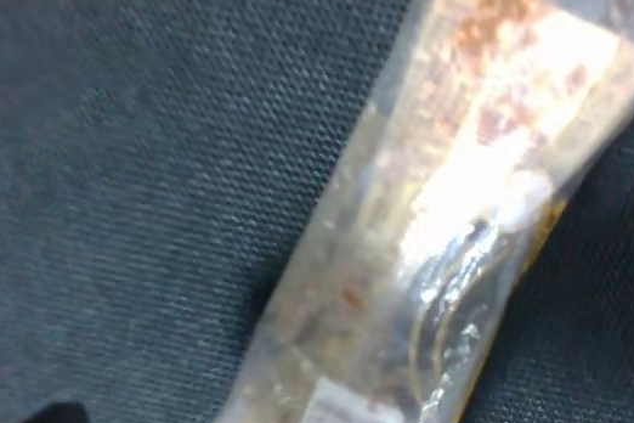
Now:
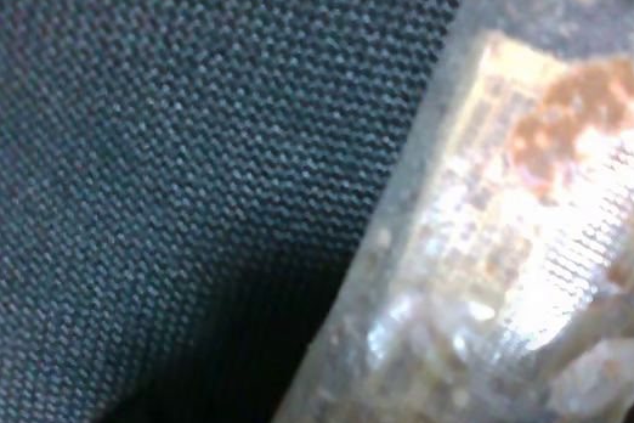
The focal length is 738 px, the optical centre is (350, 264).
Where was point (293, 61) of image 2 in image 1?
[315, 2]
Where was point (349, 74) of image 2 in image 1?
[354, 11]
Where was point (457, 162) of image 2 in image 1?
[423, 54]
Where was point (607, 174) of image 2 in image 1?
[517, 51]
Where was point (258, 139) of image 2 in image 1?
[288, 59]
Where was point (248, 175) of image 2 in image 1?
[280, 87]
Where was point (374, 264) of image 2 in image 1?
[366, 129]
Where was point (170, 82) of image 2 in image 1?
[227, 16]
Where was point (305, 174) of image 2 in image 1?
[321, 86]
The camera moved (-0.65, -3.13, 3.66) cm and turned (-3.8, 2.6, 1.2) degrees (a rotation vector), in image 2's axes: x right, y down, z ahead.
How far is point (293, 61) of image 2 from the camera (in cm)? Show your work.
In image 1: (315, 2)
Lens distortion: small
With the camera's turn undone = (315, 2) rotated by (3.8, -2.6, -1.2) degrees = (274, -54)
Parallax in y = -54 - 61 = -115 px
Pixels from centre = -54 - 264 = -318 px
Depth = (focal length * move down - pixels from centre * move ahead) / parallax = (738 * (-3.13) - (-318) * 3.66) / (-115) = (-2309.94 - (-1163.88)) / (-115) = -1146.06 / (-115) = 10.0 cm
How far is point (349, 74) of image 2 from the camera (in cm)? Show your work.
In image 1: (354, 11)
Lens distortion: small
With the camera's turn undone = (354, 11) rotated by (3.8, -2.6, -1.2) degrees = (314, -45)
Parallax in y = -45 - 74 = -119 px
Pixels from centre = -45 - 264 = -309 px
Depth = (focal length * move down - pixels from centre * move ahead) / parallax = (738 * (-3.13) - (-309) * 3.66) / (-119) = (-2309.94 - (-1130.94)) / (-119) = -1179 / (-119) = 9.9 cm
